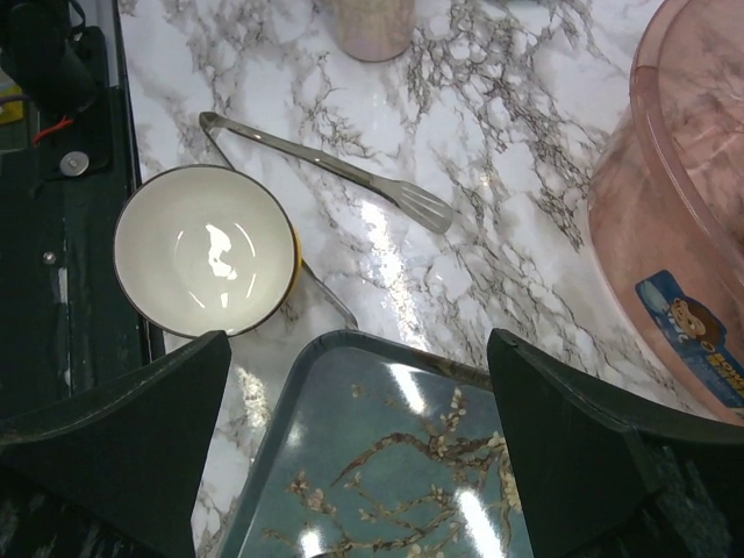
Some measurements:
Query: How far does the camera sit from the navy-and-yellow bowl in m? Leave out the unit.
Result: 0.305
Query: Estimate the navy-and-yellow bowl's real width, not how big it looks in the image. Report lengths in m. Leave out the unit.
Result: 0.112
